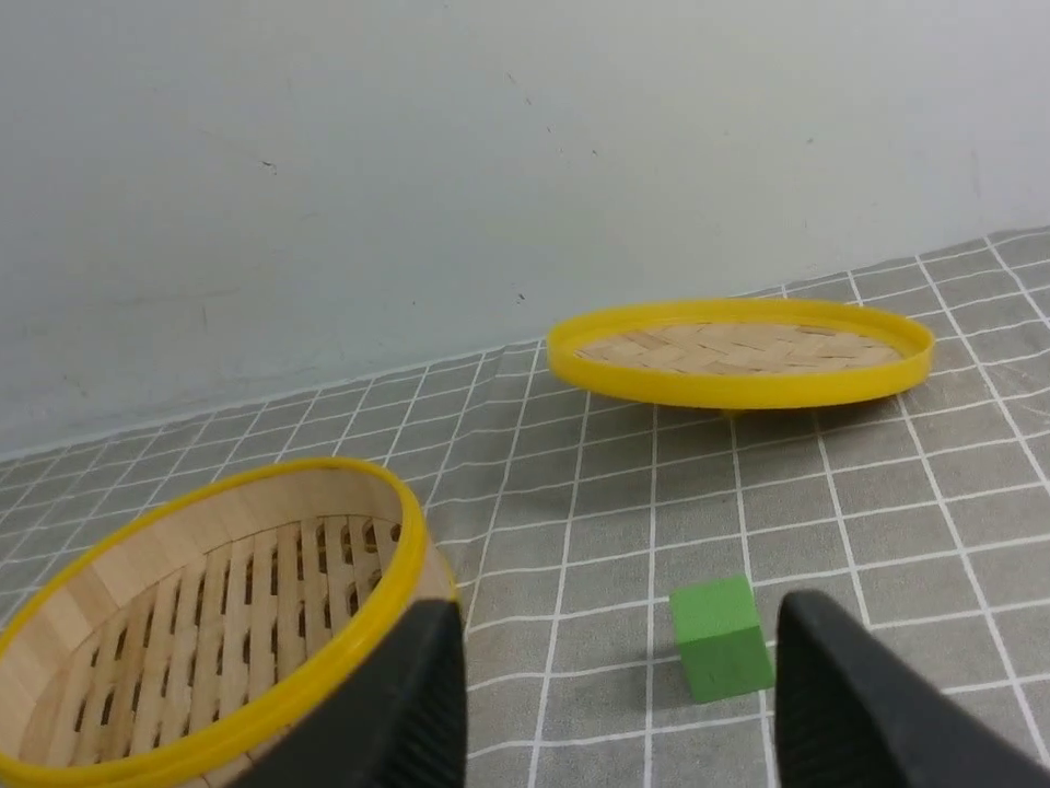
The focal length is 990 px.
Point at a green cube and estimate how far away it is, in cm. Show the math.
Pixel: (718, 636)
Opposite edges: (705, 583), (734, 695)
Size in the image = √((734 − 705)² + (695 − 583)²) = 116 px
True size ≈ 4.7 cm
Depth = focal length × true size / size in the image = 990 × 4.7 / 116 = 40.1 cm
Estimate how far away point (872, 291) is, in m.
0.68
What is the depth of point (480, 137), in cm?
70.8
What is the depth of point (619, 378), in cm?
50.0
